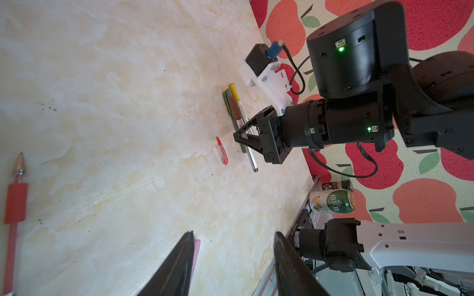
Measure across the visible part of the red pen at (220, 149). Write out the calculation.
Physical span ≈ 5.1 cm
Edges: (216, 138), (226, 164)
Span in the image = √((226 − 216)² + (164 − 138)²) = 28 px
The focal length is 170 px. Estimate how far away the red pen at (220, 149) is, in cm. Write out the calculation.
Depth = focal length × physical span / span in the image = 170 × 5.1 / 28 = 31.0 cm
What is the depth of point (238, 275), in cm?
27.9
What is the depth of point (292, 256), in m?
0.07
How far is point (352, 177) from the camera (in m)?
0.60
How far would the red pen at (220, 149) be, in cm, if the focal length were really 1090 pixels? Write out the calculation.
Depth = focal length × physical span / span in the image = 1090 × 5.1 / 28 = 198.5 cm
